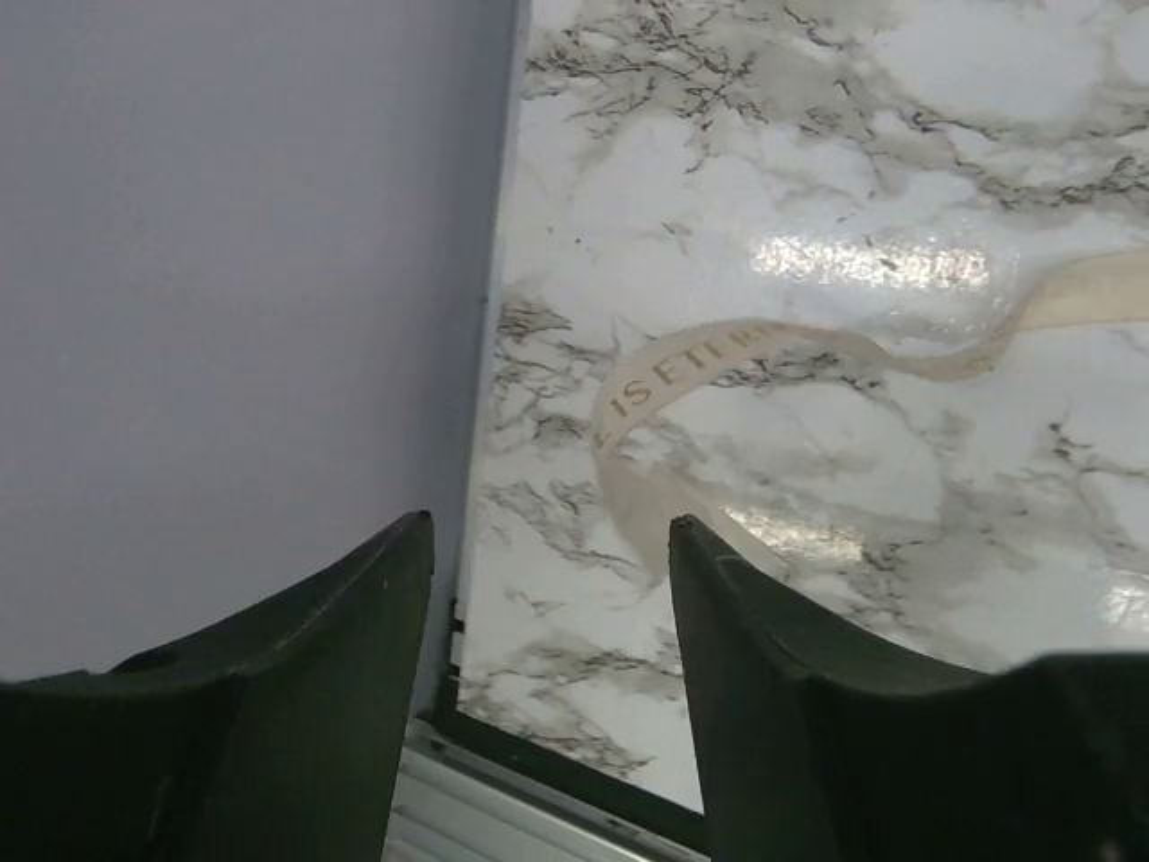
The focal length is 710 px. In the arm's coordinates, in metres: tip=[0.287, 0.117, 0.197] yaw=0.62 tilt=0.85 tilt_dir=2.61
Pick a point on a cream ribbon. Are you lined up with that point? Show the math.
Cream ribbon: pixel (1099, 288)
Going straight down, the gripper lands at: (739, 438)
Error right in the image ≈ 0.129 m
Error up in the image ≈ 0.060 m
Image right, in the arm's axes = (cos(yaw), sin(yaw)) = (cos(0.62), sin(0.62)) = (0.814, 0.581)
Image up, in the arm's axes = (-sin(yaw), cos(yaw)) = (-0.581, 0.814)
Move = error right × image right + error up × image up = 0.129 × (0.814, 0.581) + 0.060 × (-0.581, 0.814) = (0.070, 0.124) m
Goal = tip + move = (0.287, 0.117) + (0.070, 0.124) = (0.357, 0.241) m
Distance to move = √(0.070² + 0.124²) = 0.142 m
Lined up (within 0.02 m)? 0.142 ≥ 0.02, so no
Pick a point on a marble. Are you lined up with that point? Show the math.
Marble: pixel (875, 169)
Going straight down, the gripper lands at: (739, 438)
Error right in the image ≈ 0.052 m
Error up in the image ≈ 0.109 m
Image right, in the arm's axes = (cos(yaw), sin(yaw)) = (cos(0.62), sin(0.62)) = (0.814, 0.581)
Image up, in the arm's axes = (-sin(yaw), cos(yaw)) = (-0.581, 0.814)
Move = error right × image right + error up × image up = 0.052 × (0.814, 0.581) + 0.109 × (-0.581, 0.814) = (-0.021, 0.119) m
Goal = tip + move = (0.287, 0.117) + (-0.021, 0.119) = (0.266, 0.236) m
Distance to move = √((-0.021)² + 0.119²) = 0.121 m
Lined up (within 0.02 m)? 0.121 ≥ 0.02, so no
